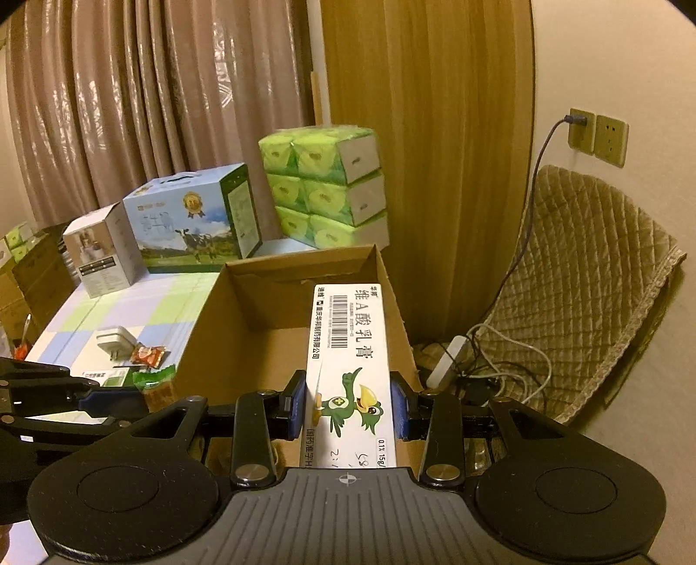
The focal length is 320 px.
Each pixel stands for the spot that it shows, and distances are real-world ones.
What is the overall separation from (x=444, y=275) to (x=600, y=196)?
1.580 feet

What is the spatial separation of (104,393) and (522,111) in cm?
89.1

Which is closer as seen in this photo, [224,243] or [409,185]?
[224,243]

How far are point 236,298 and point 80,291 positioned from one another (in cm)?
59.8

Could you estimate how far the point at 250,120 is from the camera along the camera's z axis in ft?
4.106

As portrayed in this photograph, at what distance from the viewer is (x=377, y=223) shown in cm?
61.0

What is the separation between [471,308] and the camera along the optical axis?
954 mm

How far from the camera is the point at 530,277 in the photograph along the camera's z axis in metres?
0.682

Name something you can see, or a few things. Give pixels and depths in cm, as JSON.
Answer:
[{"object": "green bird", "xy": [350, 370], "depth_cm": 13.6}, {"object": "quilted chair", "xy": [587, 278], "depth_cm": 49.1}]

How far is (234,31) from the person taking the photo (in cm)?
98.5

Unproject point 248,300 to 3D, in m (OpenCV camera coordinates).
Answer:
(-0.142, -0.001, 0.459)

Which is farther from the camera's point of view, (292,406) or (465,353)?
(465,353)

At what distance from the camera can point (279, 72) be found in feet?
3.766

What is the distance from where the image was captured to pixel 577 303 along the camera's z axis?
1.713ft

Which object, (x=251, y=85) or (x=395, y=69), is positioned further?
(x=251, y=85)

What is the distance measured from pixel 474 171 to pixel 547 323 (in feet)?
1.286

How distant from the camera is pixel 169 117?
3.782 feet

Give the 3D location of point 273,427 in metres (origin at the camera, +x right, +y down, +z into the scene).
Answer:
(-0.022, 0.038, 0.093)
